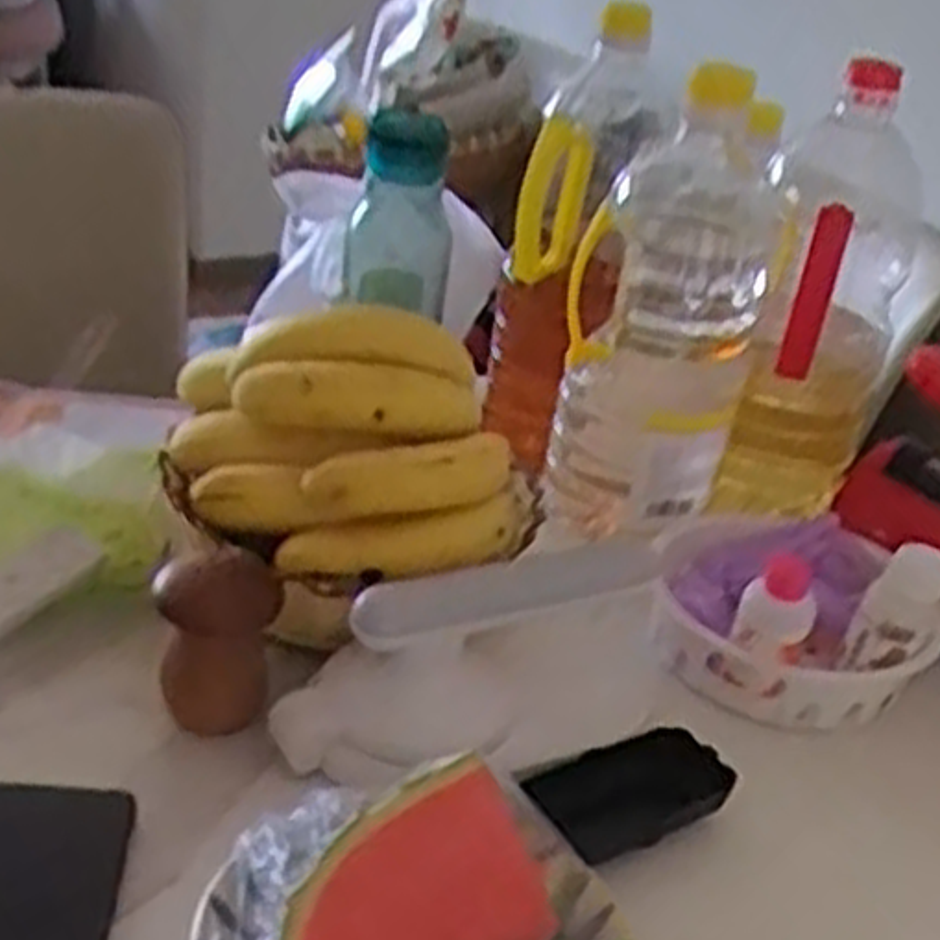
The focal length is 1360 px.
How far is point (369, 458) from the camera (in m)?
0.65
